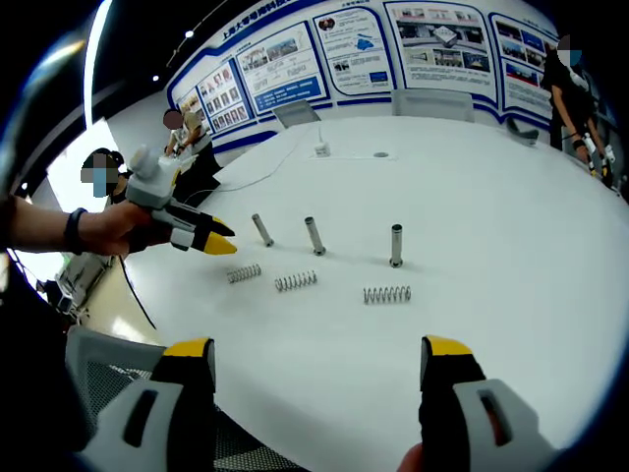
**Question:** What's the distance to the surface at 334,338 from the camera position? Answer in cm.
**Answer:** 19.4 centimetres

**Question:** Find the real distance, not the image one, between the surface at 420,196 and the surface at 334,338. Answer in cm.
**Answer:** 27.8 centimetres

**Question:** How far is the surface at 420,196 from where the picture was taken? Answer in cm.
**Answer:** 32.8 centimetres

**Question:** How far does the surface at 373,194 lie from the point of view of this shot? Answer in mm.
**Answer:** 365 millimetres

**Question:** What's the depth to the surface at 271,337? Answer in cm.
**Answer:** 21.0 centimetres

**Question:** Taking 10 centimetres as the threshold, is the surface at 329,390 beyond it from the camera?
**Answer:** Yes

